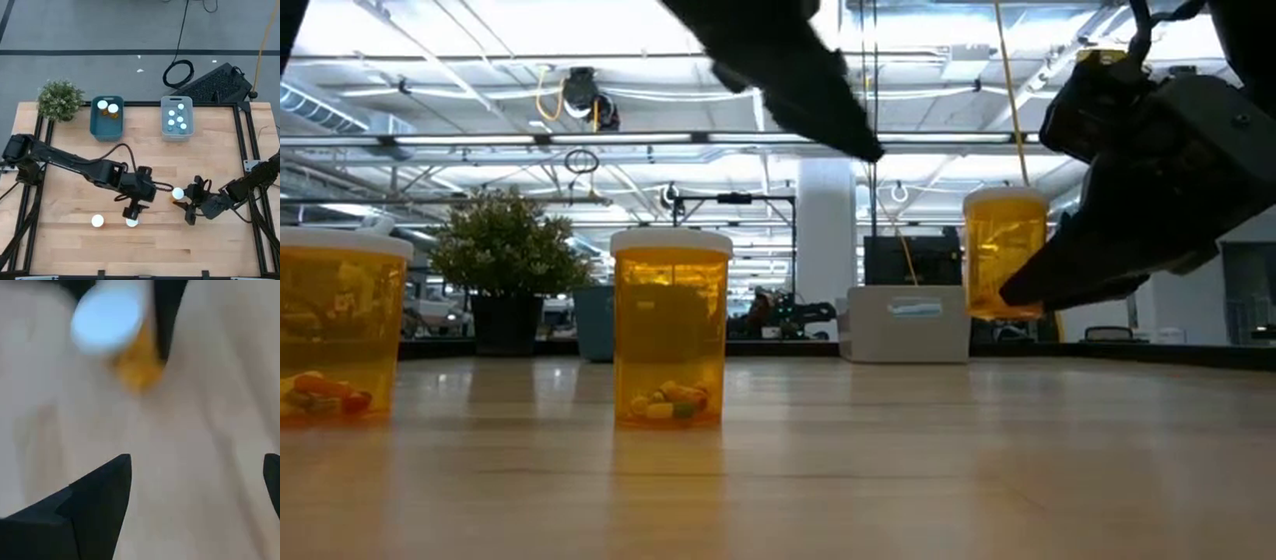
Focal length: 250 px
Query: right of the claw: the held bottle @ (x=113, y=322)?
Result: no
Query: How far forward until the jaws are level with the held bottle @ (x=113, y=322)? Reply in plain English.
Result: About 5.9 cm.
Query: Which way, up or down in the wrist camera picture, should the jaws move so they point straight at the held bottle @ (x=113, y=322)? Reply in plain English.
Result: Shift up.
